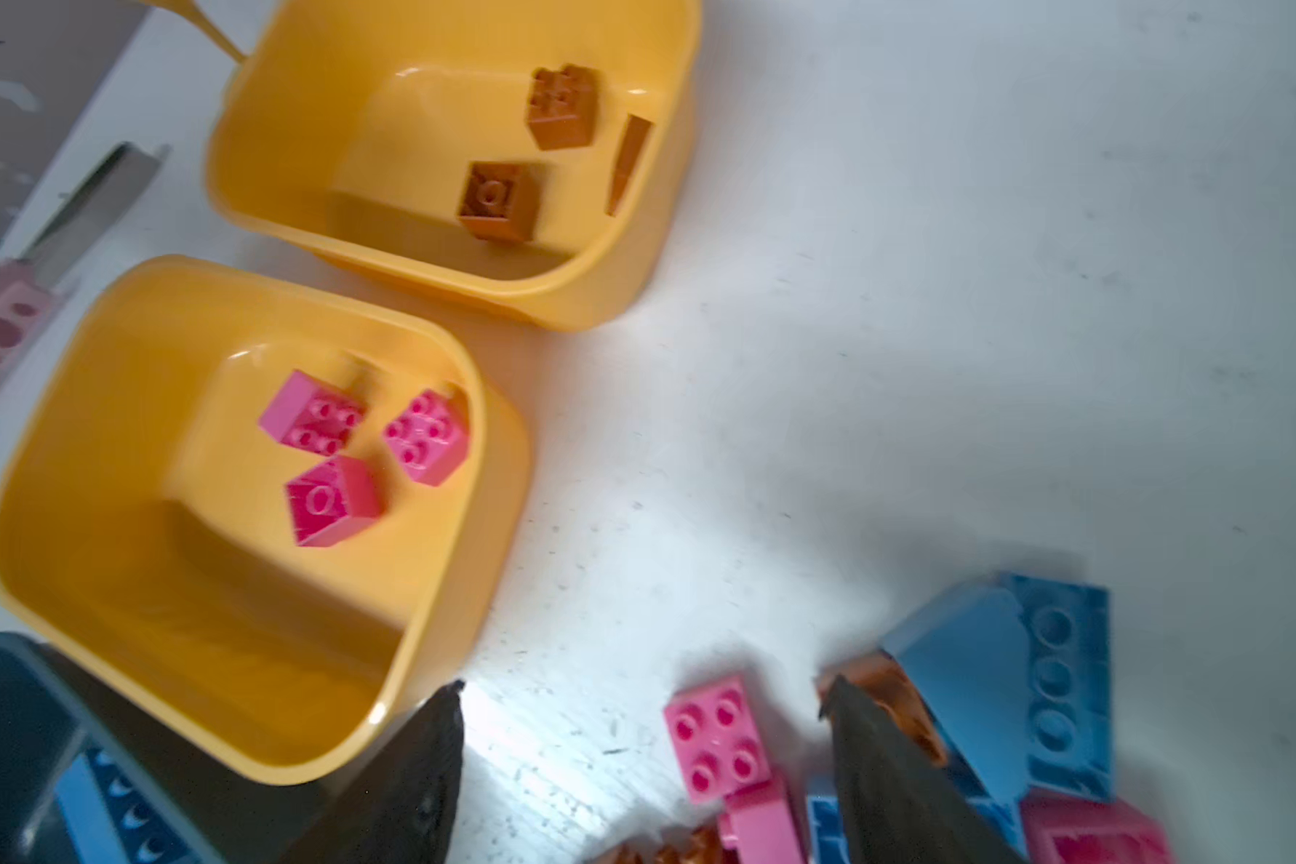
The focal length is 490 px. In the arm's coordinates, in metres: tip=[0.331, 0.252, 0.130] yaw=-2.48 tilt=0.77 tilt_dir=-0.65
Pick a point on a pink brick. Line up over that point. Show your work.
Pink brick: at (716, 736)
Spot straight below the gripper: (717, 642)
Offset right in the image ≈ 0.000 m
Offset up in the image ≈ -0.028 m
Image right, in the arm's axes = (cos(yaw), sin(yaw)) = (cos(-2.48), sin(-2.48)) = (-0.789, -0.614)
Image up, in the arm's axes = (-sin(yaw), cos(yaw)) = (0.614, -0.789)
Move = offset right × image right + offset up × image up = 0.000 × (-0.789, -0.614) + (-0.028) × (0.614, -0.789) = (-0.017, 0.022) m
New position = tip + move = (0.331, 0.252) + (-0.017, 0.022) = (0.314, 0.274) m
Length of the move = √((-0.017)² + 0.022²) = 0.028 m
Already lined up (within 0.02 m)? 0.028 ≥ 0.02, so no
